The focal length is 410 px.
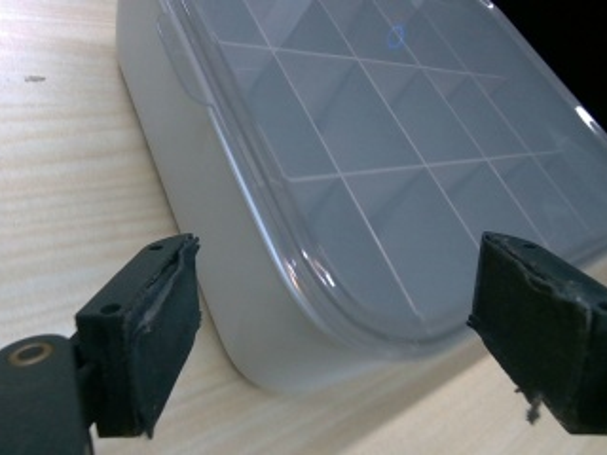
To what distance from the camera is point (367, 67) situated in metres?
0.236

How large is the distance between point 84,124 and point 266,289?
0.135m

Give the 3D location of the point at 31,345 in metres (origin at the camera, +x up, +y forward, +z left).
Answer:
(-0.019, 0.065, 0.043)

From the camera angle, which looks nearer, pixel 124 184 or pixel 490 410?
pixel 124 184

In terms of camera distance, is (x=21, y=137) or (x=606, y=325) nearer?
(x=606, y=325)

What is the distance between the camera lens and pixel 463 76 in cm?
28.3

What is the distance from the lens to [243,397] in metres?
0.170

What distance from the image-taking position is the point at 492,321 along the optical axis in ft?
0.300

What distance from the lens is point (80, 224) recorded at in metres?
0.174

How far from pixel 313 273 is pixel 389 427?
0.115 metres

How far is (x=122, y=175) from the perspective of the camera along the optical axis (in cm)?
19.5

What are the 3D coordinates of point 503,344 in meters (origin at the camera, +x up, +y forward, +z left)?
(-0.025, 0.088, -0.043)

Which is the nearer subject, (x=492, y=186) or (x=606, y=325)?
(x=606, y=325)

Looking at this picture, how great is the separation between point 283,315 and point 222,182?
0.168 feet

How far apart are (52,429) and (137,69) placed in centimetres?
18.3

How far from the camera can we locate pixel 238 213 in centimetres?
13.9

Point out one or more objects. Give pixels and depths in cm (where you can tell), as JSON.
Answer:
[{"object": "pale wooden table", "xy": [8, 171], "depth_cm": 17.1}, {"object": "box", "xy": [217, 236], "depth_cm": 15.7}, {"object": "clear lid", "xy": [397, 143]}]

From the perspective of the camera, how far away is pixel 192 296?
9.2 centimetres
